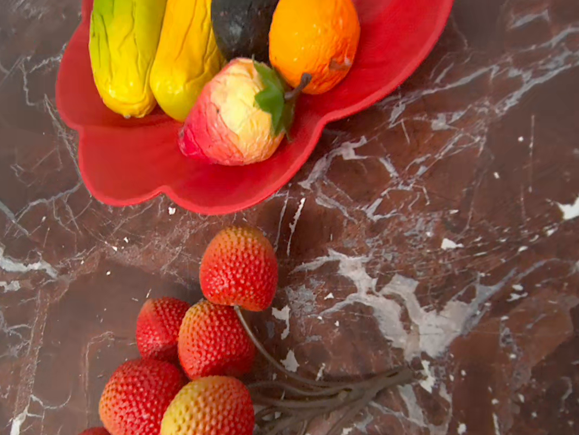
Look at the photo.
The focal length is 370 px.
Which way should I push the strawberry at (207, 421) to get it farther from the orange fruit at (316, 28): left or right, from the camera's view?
left
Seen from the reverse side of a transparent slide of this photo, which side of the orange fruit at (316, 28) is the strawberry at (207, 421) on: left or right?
right
